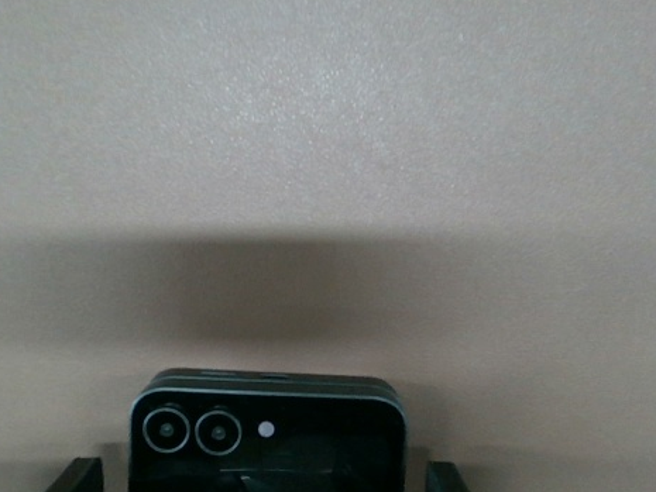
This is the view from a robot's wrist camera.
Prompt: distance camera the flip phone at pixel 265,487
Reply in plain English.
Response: The camera is separated from the flip phone at pixel 265,487 by 0.134 m.

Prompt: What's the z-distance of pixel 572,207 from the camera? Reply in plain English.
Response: The z-distance from the camera to pixel 572,207 is 0.149 m.

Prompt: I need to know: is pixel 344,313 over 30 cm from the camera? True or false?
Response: false

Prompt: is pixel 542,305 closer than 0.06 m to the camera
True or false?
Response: false

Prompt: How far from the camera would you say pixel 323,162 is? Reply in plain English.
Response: In camera coordinates, pixel 323,162 has a depth of 0.144 m.

